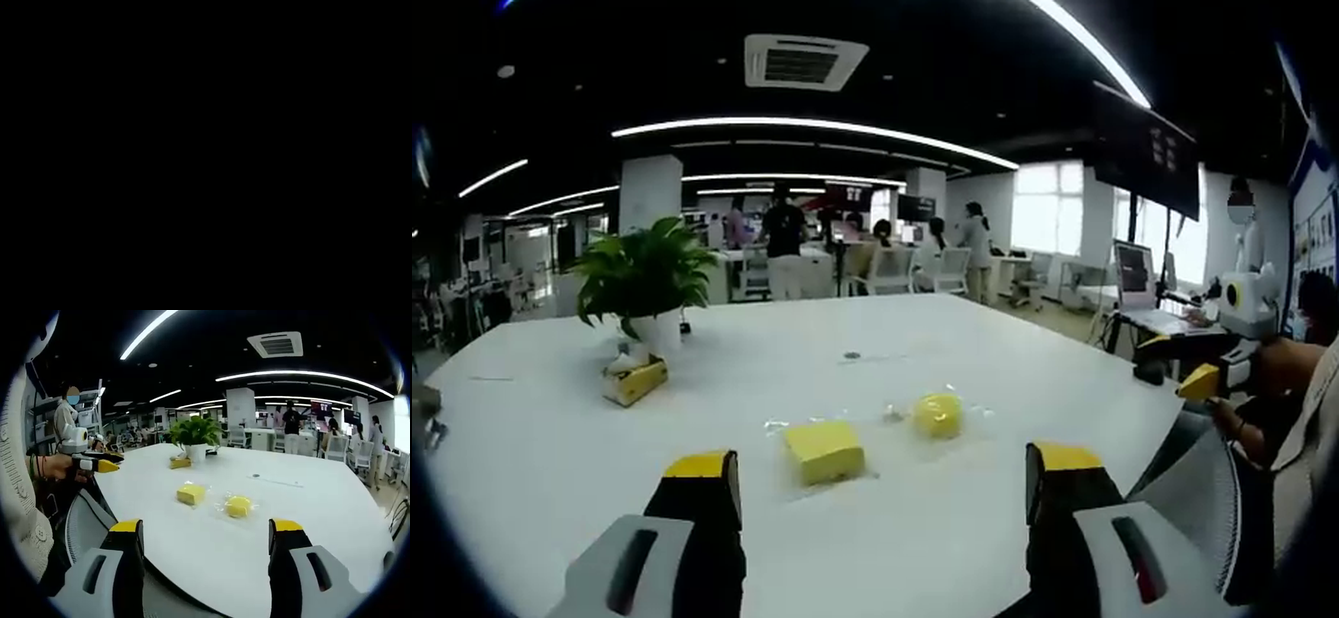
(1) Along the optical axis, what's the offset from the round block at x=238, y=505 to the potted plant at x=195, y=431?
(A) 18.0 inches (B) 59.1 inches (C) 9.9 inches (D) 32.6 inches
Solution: (A)
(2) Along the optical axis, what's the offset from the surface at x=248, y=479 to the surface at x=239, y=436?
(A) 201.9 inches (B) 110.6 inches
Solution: (B)
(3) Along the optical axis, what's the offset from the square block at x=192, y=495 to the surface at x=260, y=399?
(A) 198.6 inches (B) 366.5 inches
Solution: (A)
